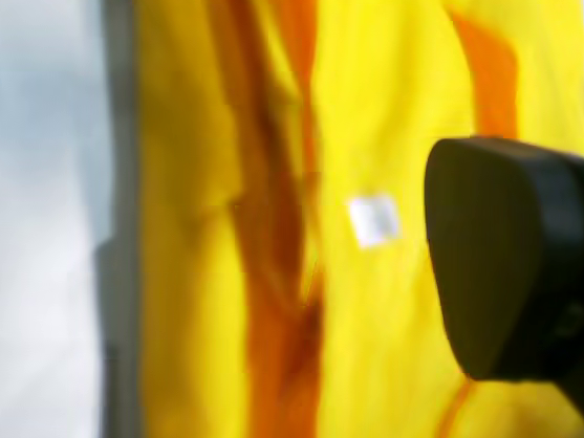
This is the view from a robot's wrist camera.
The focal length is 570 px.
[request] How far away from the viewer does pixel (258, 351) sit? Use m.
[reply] Somewhere near 0.145 m.
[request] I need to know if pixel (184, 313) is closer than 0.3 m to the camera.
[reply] Yes
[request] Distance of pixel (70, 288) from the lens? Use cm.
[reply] That's 14.5 cm.
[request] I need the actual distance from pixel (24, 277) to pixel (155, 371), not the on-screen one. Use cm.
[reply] 4.1 cm
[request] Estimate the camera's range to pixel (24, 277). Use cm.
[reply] Approximately 13.7 cm.
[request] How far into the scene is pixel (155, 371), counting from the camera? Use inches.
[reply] Close to 5.7 in.
